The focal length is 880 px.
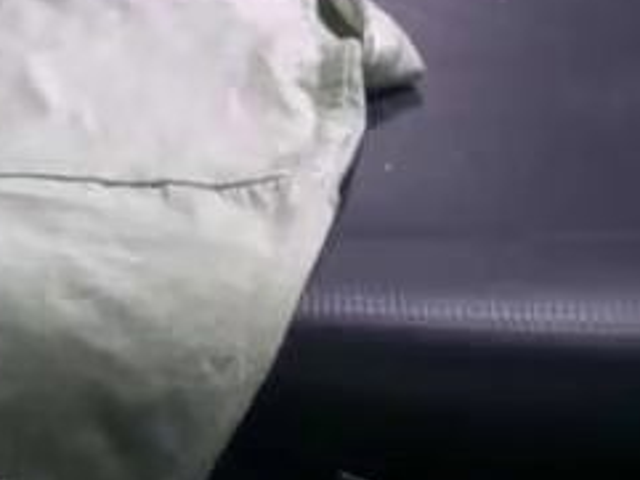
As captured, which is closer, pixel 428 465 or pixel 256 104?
pixel 428 465

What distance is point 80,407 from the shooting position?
0.210 m

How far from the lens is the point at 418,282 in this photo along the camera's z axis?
245mm

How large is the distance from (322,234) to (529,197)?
3.06 inches

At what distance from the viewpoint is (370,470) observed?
233 mm

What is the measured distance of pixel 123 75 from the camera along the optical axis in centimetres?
32.7

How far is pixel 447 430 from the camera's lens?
0.763 ft

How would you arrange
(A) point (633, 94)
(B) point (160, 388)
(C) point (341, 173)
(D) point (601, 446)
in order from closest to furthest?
(B) point (160, 388) < (D) point (601, 446) < (C) point (341, 173) < (A) point (633, 94)

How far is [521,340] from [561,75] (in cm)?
18.9

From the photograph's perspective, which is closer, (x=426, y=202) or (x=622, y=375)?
(x=622, y=375)

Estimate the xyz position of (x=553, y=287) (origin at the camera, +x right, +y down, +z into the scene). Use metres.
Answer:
(0.060, 0.013, 0.249)

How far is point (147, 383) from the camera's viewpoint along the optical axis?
211 millimetres

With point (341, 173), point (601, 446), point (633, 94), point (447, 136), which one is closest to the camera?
point (601, 446)

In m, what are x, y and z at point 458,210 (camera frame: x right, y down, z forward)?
(0.041, -0.009, 0.284)

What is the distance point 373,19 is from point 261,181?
134 millimetres

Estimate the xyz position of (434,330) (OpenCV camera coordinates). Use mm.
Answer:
(28, 23, 233)

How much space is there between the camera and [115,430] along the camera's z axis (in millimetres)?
212

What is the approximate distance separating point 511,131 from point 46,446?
0.208 metres

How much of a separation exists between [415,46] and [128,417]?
253 millimetres

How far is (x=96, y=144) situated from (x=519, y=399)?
0.485ft

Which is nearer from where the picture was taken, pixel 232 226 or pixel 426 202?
pixel 232 226

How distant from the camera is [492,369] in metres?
0.233

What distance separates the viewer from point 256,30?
368 mm
